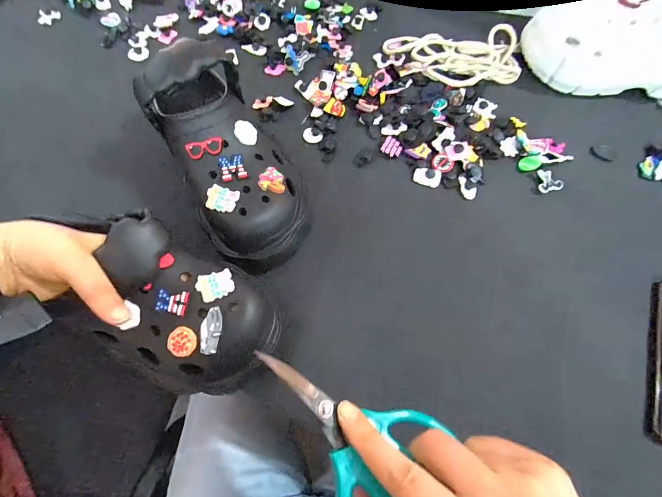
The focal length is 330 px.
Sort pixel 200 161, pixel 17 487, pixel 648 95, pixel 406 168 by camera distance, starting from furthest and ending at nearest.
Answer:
pixel 17 487, pixel 648 95, pixel 406 168, pixel 200 161

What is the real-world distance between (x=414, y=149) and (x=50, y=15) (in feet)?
1.863

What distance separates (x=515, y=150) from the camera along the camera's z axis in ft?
1.368

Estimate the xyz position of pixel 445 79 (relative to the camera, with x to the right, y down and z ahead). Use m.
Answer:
(0.156, -0.232, 0.462)

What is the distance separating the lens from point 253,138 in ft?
1.046

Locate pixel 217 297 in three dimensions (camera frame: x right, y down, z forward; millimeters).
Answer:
(-89, 39, 256)

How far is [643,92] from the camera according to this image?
46.7cm

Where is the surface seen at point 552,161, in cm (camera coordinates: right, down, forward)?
(26.6, -10.5, 40.9)

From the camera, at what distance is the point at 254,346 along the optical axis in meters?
0.264

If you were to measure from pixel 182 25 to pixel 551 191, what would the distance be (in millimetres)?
558

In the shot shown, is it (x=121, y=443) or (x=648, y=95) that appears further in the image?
(x=121, y=443)

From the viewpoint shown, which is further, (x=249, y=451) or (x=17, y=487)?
(x=17, y=487)

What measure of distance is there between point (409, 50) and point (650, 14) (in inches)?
10.44

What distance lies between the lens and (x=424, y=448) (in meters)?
0.182

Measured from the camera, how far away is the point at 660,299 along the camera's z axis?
34.8 centimetres

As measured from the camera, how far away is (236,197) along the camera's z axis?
0.961 ft

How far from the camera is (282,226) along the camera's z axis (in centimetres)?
30.5

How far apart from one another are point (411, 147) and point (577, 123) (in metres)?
0.235

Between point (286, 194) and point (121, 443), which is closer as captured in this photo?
point (286, 194)

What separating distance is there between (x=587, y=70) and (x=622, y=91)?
2.57 inches

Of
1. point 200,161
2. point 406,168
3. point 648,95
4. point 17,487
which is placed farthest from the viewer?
point 17,487

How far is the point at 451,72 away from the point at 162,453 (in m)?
0.781

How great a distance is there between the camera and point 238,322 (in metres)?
0.257
